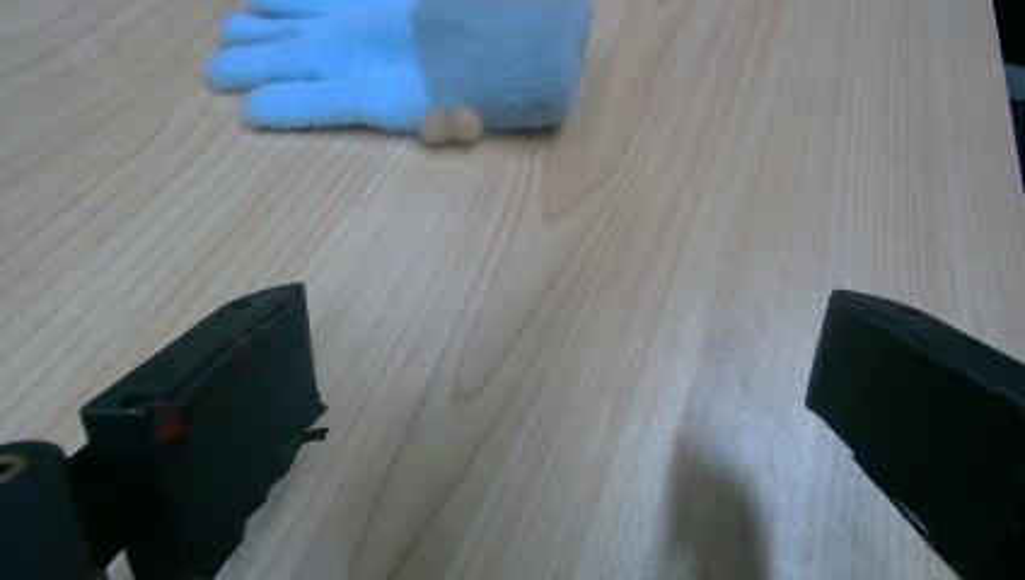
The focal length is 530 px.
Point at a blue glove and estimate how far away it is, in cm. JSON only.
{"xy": [450, 68], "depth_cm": 16.4}
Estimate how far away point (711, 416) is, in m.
0.12
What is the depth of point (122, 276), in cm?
13.5
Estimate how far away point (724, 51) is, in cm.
19.7
